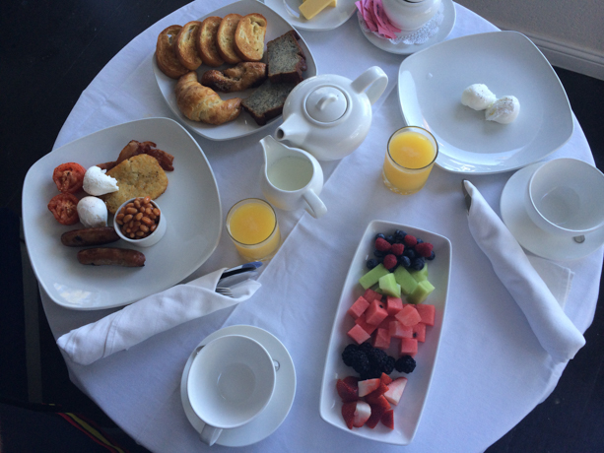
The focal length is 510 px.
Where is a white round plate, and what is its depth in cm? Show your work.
Pixel: (159, 258)
Edge pixels: (34, 270), (210, 169)
Apparent size = sqrt((210 - 34)^2 + (270 - 169)^2) = 203 px
True size: about 29.0 cm
Depth = focal length * true size / apparent size = 510 * 29.0 / 203 = 72.9 cm
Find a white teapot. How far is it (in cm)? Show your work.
Pixel: (331, 113)
Edge pixels: (279, 140), (387, 78)
Apparent size = sqrt((387 - 279)^2 + (140 - 78)^2) = 125 px
True size: about 16.7 cm
Depth = focal length * true size / apparent size = 510 * 16.7 / 125 = 68.1 cm
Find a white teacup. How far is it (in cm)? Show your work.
Pixel: (230, 383)
Edge pixels: (204, 441), (250, 338)
Apparent size = sqrt((250 - 204)^2 + (441 - 338)^2) = 113 px
True size: about 13.8 cm
Depth = focal length * true size / apparent size = 510 * 13.8 / 113 = 62.3 cm
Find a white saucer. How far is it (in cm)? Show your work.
Pixel: (275, 403)
Edge pixels: (234, 446), (270, 333)
Apparent size = sqrt((270 - 234)^2 + (446 - 333)^2) = 119 px
True size: about 14.7 cm
Depth = focal length * true size / apparent size = 510 * 14.7 / 119 = 63.0 cm
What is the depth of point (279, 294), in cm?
70.5
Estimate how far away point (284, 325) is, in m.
0.69
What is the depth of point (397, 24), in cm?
82.6
